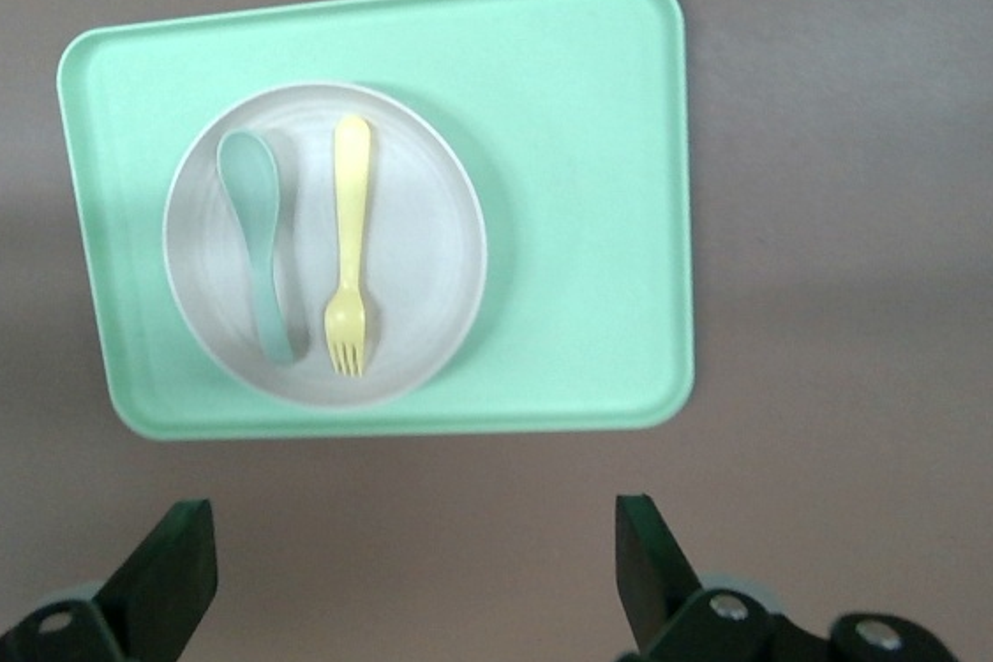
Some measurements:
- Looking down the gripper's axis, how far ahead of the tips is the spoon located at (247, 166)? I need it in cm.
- It's 25.0 cm.
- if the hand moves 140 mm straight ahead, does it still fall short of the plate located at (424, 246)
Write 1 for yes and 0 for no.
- 1
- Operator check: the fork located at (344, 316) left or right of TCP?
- The fork located at (344, 316)? left.
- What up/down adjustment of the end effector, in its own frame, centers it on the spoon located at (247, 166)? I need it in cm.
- The up/down offset of the spoon located at (247, 166) from the tool axis, in the gripper's own frame, is 8.6 cm up.
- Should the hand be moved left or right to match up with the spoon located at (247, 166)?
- Left for the spoon located at (247, 166).
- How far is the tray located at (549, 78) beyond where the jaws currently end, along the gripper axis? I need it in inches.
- Still 9.8 in.
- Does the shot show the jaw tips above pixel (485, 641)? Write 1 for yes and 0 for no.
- 1.
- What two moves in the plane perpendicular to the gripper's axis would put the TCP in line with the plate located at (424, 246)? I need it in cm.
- The gripper should go 0.9 cm left and 3.8 cm up.
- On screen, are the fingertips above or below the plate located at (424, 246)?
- The fingertips appear below the plate located at (424, 246) in the photo.
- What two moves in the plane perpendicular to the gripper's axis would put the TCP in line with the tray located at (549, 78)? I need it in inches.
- Aligning the claw with the tray located at (549, 78) in gripper coordinates takes 2.5 in right and 5.4 in up.
